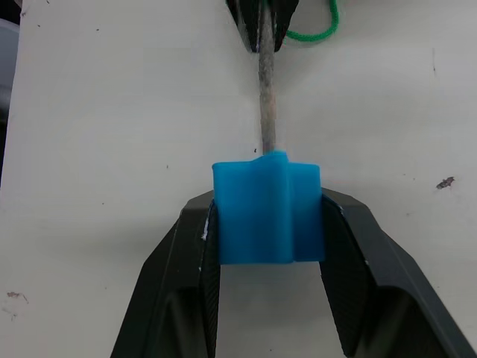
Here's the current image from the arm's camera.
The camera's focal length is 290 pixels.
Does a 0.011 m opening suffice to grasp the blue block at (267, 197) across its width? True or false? false
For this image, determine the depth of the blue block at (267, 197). about 7.8 cm
